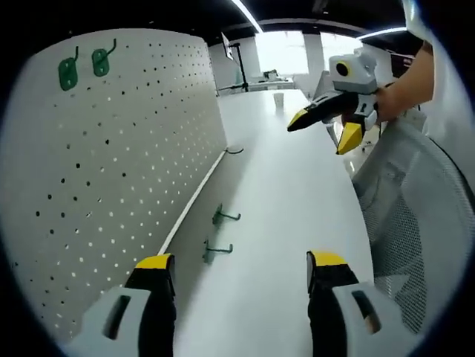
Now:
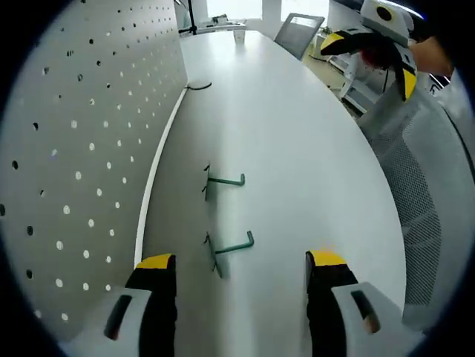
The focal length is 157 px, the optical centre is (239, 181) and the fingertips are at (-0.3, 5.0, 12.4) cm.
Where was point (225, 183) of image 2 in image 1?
[228, 217]
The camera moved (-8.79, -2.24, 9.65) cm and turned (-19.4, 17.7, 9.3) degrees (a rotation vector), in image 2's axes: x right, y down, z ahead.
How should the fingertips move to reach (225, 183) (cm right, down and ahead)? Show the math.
In image 1: (228, 217)
Lens distortion: small
Without the rotation = (228, 217) rotated by (19.4, -17.7, -9.3) degrees = (179, 169)
Disparity in x = 179 - 225 = -46 px
Pixels from centre = 179 - 239 = -60 px
Depth = (focal length × move right - pixels from centre × move ahead) / disparity = (157 × (-8.79) - (-60) × 9.65) / (-46) = (-1380.03 - (-579)) / (-46) = -801.03 / (-46) = 17.4 cm
Right of the camera = (x - centre x) × depth / focal length = (225 - 239) × 17.4 / 157 = -1.6 cm
Down from the camera = (y - centre y) × depth / focal length = (183 - 181) × 17.4 / 157 = 0.2 cm
Offset = (right, down, depth) - fingertips = (-1.6, 0.2, 17.4) - (-0.3, 5.0, 12.4) = (-1.3, -4.8, 5.0) cm
Would the fingertips close on that exact spot? no
